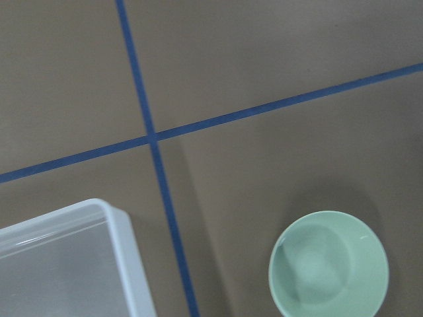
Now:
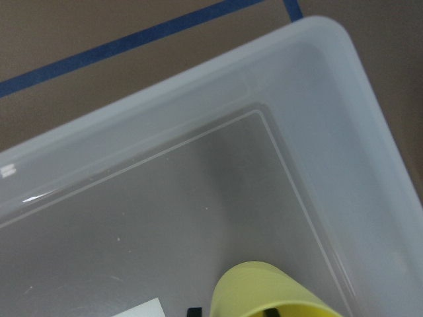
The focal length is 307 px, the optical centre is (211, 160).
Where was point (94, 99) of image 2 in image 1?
out of view
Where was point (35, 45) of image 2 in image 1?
out of view
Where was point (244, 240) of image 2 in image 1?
out of view
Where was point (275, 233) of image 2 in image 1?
out of view
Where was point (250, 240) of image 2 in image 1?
out of view
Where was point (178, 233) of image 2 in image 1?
out of view
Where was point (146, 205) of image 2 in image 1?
out of view
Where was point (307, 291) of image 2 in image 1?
out of view
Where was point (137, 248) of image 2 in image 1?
out of view
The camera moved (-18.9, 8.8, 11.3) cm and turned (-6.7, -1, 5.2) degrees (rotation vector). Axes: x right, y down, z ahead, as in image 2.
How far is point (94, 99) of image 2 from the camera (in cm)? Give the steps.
Match in image 1: out of view, so can't triangulate
Estimated depth ≈ 21.7 cm
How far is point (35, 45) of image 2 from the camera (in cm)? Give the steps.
Match in image 1: out of view, so can't triangulate
Estimated depth ≈ 21.5 cm
